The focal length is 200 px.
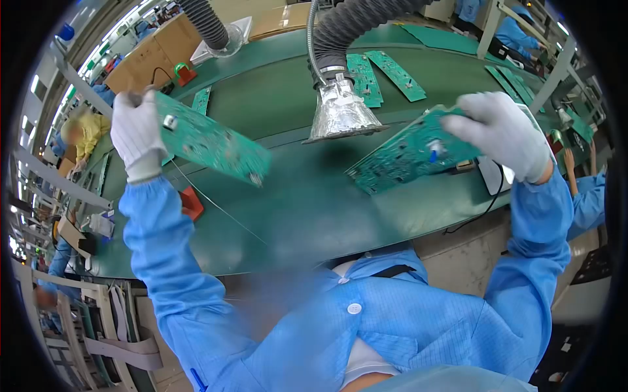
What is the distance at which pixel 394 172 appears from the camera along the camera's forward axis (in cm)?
32.5

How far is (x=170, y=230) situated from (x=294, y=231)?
301 mm

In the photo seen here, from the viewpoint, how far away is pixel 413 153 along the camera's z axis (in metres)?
0.259

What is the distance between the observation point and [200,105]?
60.1 cm

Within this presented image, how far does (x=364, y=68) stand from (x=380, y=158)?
46.8 centimetres

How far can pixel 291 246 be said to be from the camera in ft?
1.571

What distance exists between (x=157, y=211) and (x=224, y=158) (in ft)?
0.551

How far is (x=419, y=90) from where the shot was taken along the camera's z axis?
521 mm

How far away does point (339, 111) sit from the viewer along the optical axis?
0.317m

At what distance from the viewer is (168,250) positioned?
20.8 centimetres

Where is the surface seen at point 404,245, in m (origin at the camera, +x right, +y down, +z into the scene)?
(0.265, 0.123, 0.549)

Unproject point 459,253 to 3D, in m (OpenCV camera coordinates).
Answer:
(0.952, 0.328, 1.048)

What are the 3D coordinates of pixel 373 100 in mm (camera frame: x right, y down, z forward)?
(170, -301, 516)

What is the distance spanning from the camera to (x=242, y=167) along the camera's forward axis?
364mm

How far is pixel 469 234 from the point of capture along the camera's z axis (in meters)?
1.119

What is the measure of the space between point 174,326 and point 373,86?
75.0 cm

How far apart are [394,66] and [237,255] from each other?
828 mm
